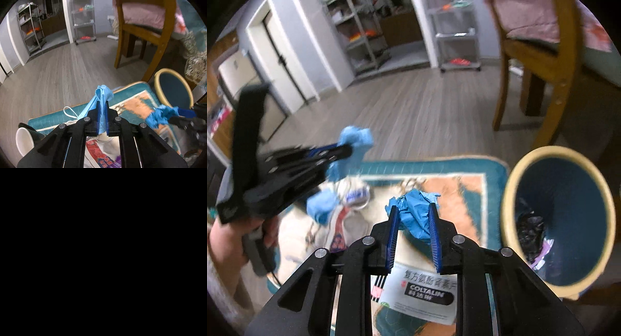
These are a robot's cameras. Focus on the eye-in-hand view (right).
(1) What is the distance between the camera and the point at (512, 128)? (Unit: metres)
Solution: about 0.608 m
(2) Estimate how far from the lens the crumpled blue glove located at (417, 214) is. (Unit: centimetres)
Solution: about 12.9 cm
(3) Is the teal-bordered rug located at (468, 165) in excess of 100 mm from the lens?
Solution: yes
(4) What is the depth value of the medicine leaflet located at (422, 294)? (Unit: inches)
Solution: about 6.2 in
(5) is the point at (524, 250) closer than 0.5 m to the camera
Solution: yes
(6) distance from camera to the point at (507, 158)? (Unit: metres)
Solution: about 0.530 m
